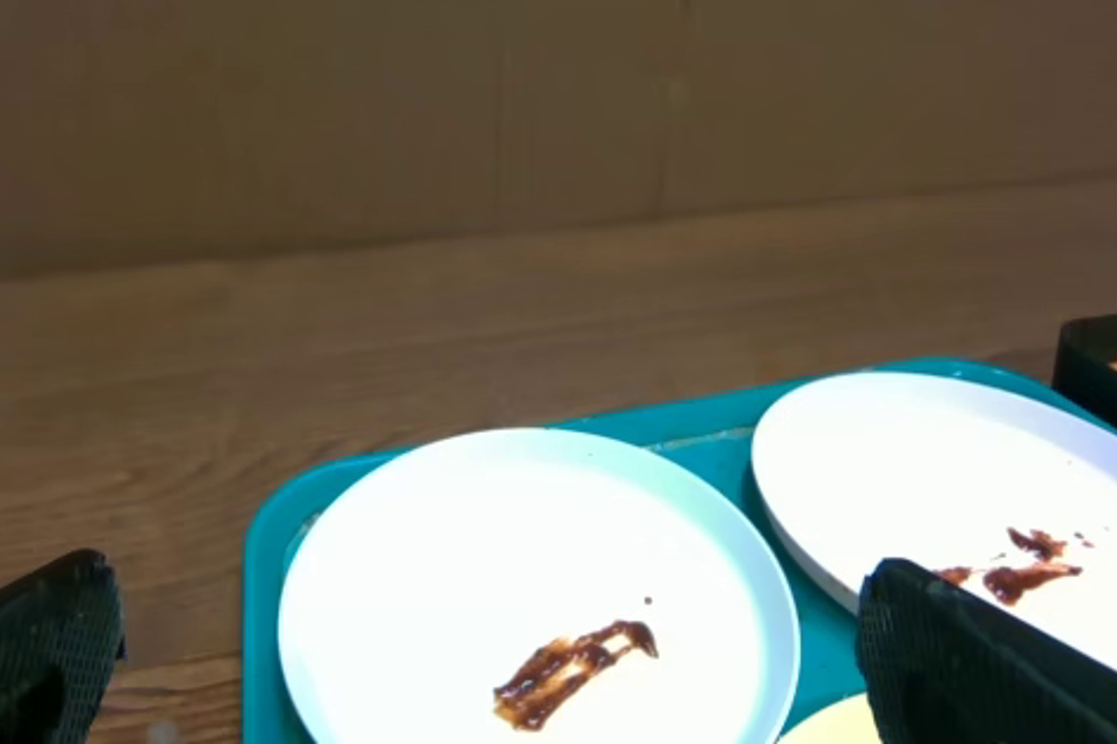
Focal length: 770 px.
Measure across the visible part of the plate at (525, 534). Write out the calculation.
True size ~ 19.1 cm
Edge pixels: (284, 586), (787, 586)
Apparent size = 787 - 284 = 503 px
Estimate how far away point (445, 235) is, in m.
0.630
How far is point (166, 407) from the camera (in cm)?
42.6
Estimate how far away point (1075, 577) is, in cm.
31.1
